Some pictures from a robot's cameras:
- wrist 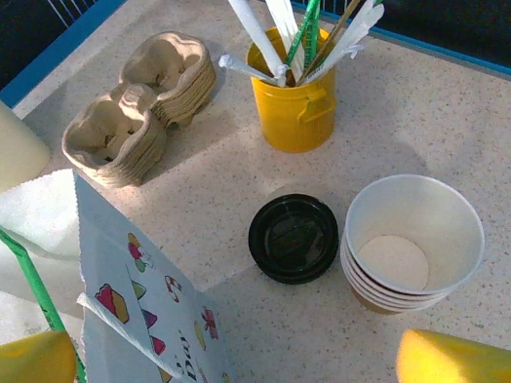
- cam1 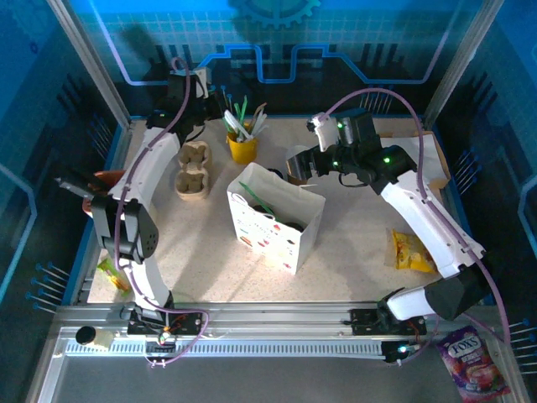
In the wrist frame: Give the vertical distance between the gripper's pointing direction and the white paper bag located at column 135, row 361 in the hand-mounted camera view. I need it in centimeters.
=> down by 6.1
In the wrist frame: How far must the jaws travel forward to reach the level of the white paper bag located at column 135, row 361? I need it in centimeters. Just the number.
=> 5.1
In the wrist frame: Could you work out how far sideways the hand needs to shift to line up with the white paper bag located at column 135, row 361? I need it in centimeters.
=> left by 4.2
